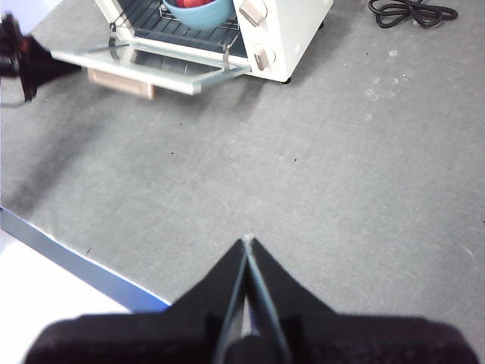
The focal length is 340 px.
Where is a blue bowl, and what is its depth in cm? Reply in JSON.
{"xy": [206, 17], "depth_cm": 48.8}
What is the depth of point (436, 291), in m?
0.385
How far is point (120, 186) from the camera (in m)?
0.549
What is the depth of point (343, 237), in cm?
43.6
